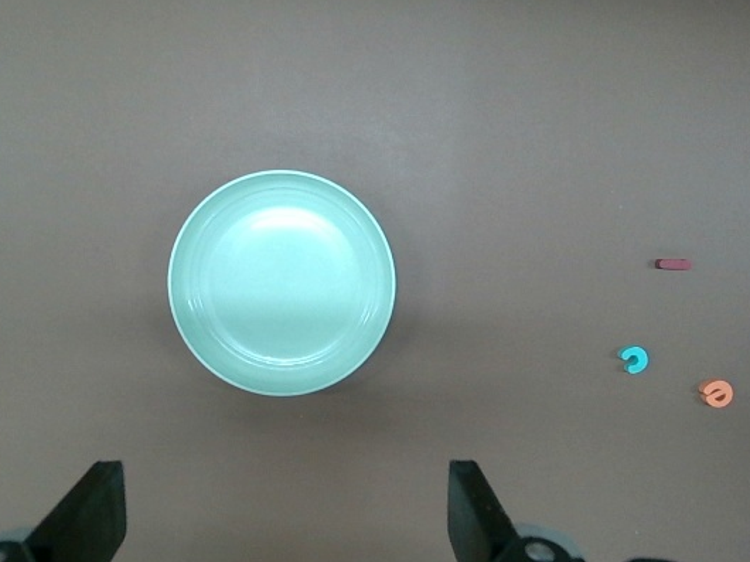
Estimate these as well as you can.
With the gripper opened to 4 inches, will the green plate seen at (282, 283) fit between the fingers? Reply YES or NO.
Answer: NO.
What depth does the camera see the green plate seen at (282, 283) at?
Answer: Approximately 498 millimeters.
